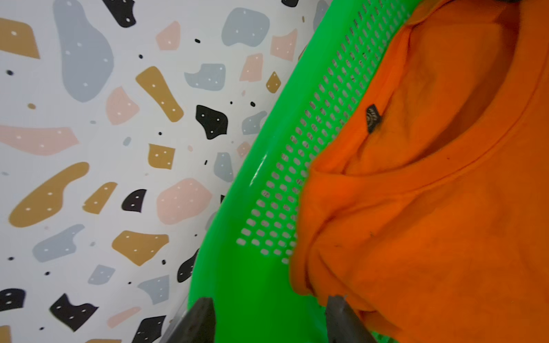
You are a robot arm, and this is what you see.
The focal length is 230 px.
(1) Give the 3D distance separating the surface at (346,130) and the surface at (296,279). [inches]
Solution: approx. 4.9 inches
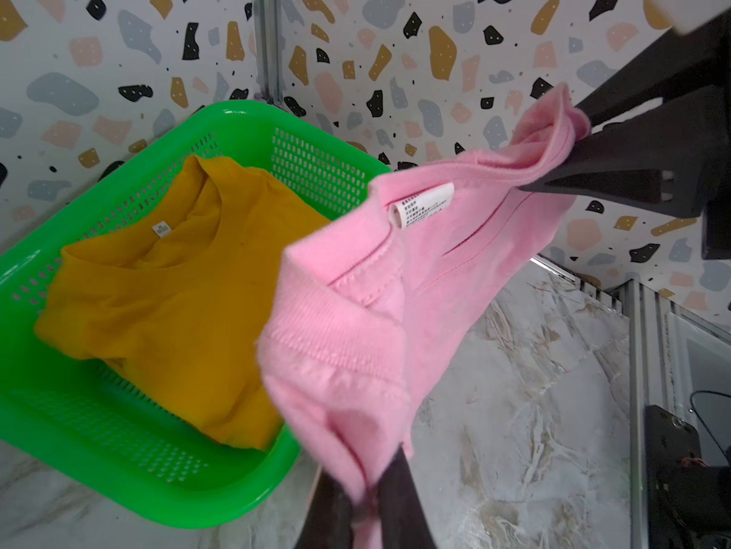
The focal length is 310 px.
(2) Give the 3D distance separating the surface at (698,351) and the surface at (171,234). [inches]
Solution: approx. 29.7 inches
